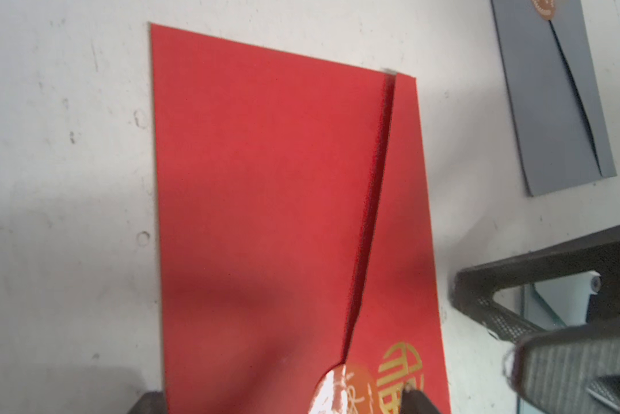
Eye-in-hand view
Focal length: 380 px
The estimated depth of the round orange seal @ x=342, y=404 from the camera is 130 millimetres.
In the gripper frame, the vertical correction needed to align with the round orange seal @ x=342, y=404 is 34 millimetres down.
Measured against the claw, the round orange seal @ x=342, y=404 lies right.
